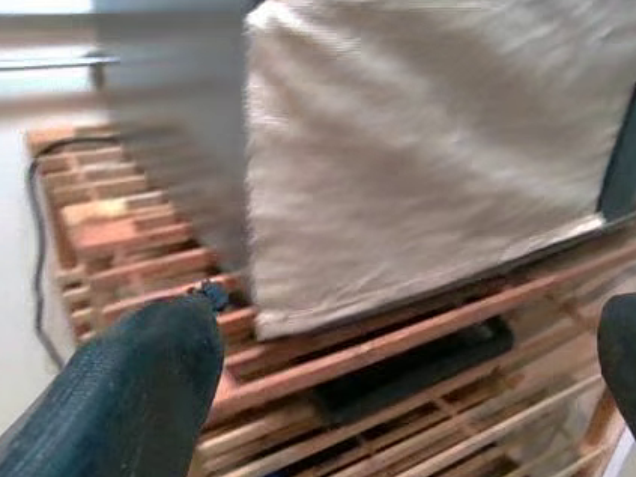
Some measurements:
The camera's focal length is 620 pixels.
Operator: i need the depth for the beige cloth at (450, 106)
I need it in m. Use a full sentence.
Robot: From where the picture was taken, the beige cloth at (450, 106) is about 0.359 metres away.
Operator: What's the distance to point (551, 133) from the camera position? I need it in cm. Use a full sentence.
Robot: In this image, the depth of point (551, 133) is roughly 42.3 centimetres.
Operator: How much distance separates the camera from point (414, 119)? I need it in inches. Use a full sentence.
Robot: The estimated depth of point (414, 119) from the camera is 13.8 inches.
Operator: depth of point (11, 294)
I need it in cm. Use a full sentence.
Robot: Looking through the camera, point (11, 294) is about 83.0 centimetres away.
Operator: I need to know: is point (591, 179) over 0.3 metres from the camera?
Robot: yes
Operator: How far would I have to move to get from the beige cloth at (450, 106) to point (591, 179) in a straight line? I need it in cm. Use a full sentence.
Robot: Point (591, 179) lies at a distance from the beige cloth at (450, 106) of about 19.4 centimetres.
